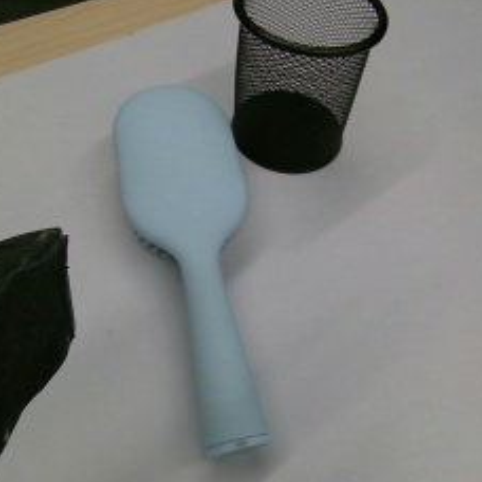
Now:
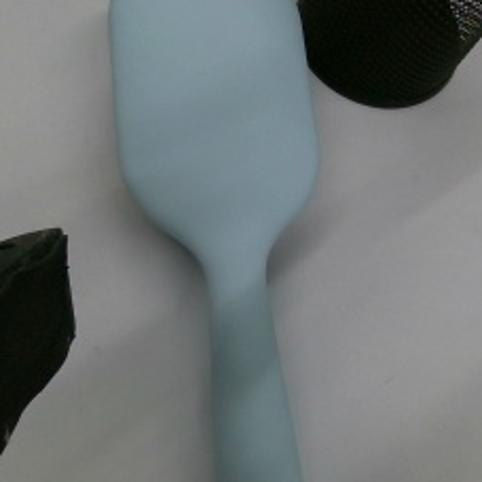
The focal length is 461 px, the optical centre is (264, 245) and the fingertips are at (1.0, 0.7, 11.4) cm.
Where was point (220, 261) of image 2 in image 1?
[188, 255]
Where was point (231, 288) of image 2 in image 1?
[196, 271]
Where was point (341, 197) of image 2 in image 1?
[272, 228]
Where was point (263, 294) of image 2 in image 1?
[219, 277]
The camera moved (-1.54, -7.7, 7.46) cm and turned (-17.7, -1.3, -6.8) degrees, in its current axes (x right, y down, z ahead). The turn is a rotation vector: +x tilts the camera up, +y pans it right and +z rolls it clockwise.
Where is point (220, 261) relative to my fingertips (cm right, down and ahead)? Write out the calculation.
Same point in image 1: (188, 255)
Lens distortion: small
Without the rotation = (188, 255) rotated by (17.7, 1.3, 6.8) degrees = (204, 100)
Parallax in y = 100 - 261 = -161 px
Pixels from centre = 100 - 245 = -145 px
Depth = (focal length * move down - pixels from centre * move ahead) / parallax = (461 * (-7.7) - (-145) * 7.46) / (-161) = (-3549.7 - (-1081.7)) / (-161) = -2468 / (-161) = 15.3 cm
Right of the camera = (x - centre x) * depth / focal length = (220 - 264) * 15.3 / 461 = -1.5 cm
Down from the camera = (y - centre y) * depth / focal length = (261 - 245) * 15.3 / 461 = 0.5 cm
From the fingertips = (right, down, depth) - fingertips = (-1.5, 0.5, 15.3) - (1.0, 0.7, 11.4) = (-2.5, -0.2, 3.9) cm
Between the fingers? no
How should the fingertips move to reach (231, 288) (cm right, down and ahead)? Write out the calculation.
Same point in image 1: (196, 271)
Lens distortion: small
Without the rotation = (196, 271) rotated by (17.7, 1.3, 6.8) degrees = (211, 118)
Parallax in y = 118 - 288 = -170 px
Pixels from centre = 118 - 245 = -127 px
Depth = (focal length * move down - pixels from centre * move ahead) / parallax = (461 * (-7.7) - (-127) * 7.46) / (-170) = (-3549.7 - (-947.42)) / (-170) = -2602.28 / (-170) = 15.3 cm
Right of the camera = (x - centre x) * depth / focal length = (231 - 264) * 15.3 / 461 = -1.1 cm
Down from the camera = (y - centre y) * depth / focal length = (288 - 245) * 15.3 / 461 = 1.4 cm
From the fingertips = (right, down, depth) - fingertips = (-1.1, 1.4, 15.3) - (1.0, 0.7, 11.4) = (-2.1, 0.7, 3.9) cm
Between the fingers? no
